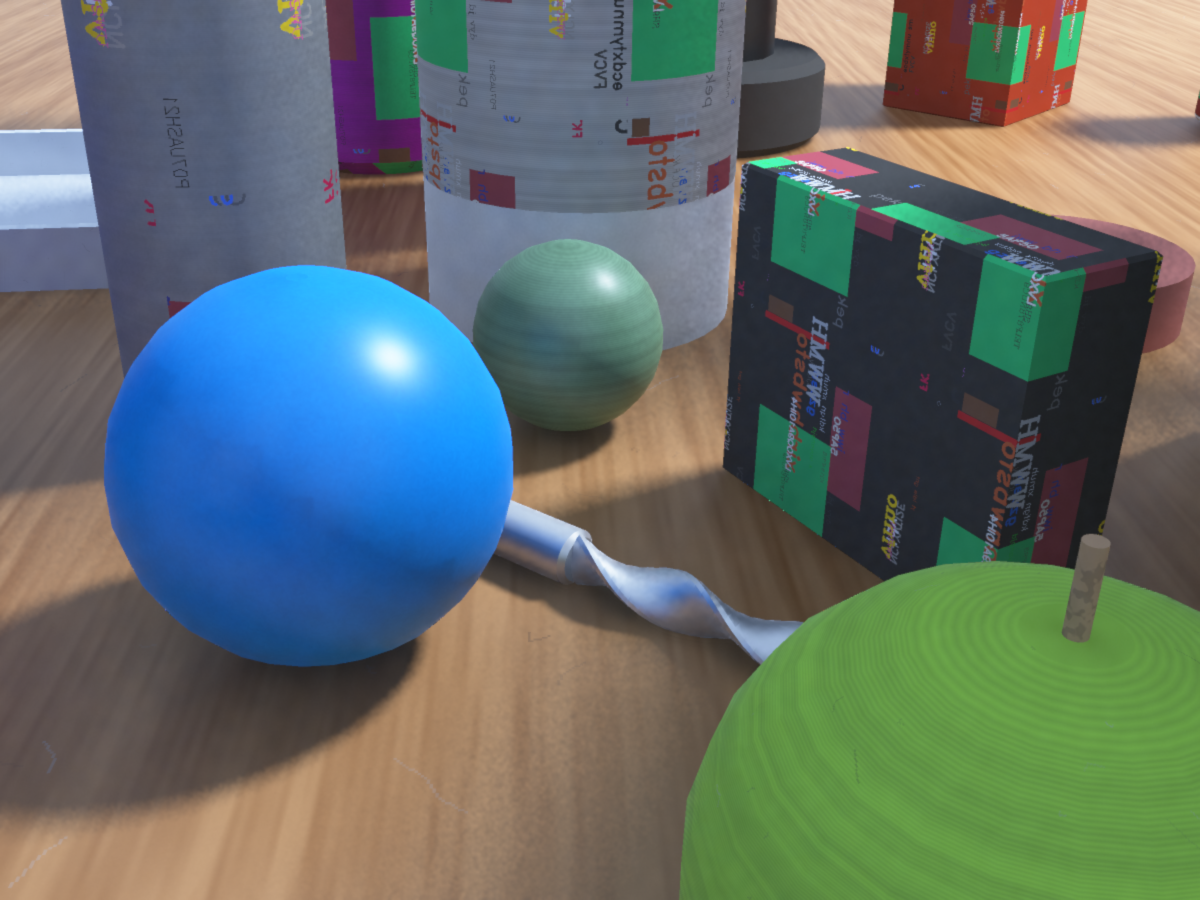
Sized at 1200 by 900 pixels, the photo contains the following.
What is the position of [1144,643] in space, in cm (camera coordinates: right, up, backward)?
(5.1, -1.8, -12.0)

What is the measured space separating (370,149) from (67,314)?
16.2 cm

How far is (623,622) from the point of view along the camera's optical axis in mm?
237

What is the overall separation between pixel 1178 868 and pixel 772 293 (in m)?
0.169

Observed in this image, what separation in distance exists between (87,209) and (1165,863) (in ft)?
1.408

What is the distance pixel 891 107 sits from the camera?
2.061ft

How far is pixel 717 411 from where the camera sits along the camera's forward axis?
318mm

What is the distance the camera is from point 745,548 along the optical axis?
0.855 feet

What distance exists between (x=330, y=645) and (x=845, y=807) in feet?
0.353

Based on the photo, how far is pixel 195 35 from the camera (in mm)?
250

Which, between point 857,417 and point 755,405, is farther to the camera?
point 755,405

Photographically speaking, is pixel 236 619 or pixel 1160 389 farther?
pixel 1160 389

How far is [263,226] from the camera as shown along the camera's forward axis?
27.1cm

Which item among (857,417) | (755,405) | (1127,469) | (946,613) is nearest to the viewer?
(946,613)

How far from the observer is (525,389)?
28.6 cm

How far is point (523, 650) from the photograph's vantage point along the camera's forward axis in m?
0.229

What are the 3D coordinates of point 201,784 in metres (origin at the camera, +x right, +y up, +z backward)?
(-0.061, -0.051, -0.197)
